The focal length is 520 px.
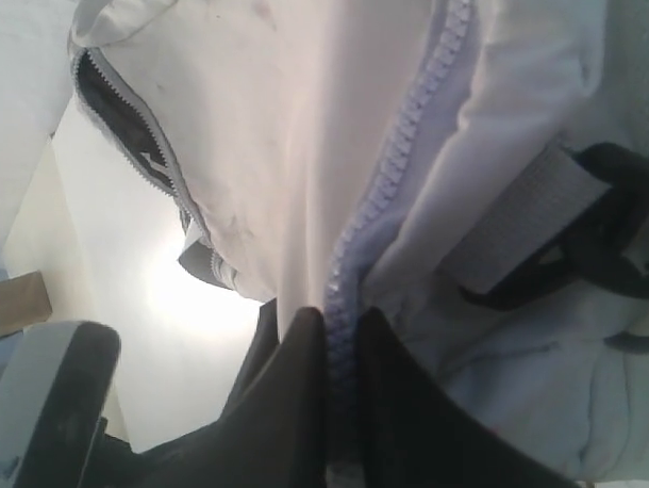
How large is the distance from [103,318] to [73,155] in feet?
1.009

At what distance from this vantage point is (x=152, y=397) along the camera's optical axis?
851 mm

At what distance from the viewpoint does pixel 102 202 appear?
879 millimetres

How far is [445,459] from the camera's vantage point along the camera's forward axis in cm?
6.5

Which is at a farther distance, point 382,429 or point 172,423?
point 172,423

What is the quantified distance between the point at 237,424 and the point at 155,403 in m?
0.836

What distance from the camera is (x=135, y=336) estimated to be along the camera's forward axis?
2.823 ft

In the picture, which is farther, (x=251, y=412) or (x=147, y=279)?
(x=147, y=279)

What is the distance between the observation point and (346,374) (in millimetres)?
101

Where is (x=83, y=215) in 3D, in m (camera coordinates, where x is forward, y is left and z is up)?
(0.987, 0.451, 0.053)

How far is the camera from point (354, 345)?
101 mm

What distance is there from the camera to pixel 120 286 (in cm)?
87.5

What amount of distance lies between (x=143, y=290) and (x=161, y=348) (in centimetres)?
9.1

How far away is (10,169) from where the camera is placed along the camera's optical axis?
4.233ft

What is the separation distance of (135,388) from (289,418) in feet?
3.036

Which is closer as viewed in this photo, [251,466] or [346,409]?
[251,466]

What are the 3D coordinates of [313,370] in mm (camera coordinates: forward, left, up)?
(91, 2, -22)

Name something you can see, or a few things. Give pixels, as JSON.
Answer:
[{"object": "cream duffel bag", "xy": [283, 117]}]
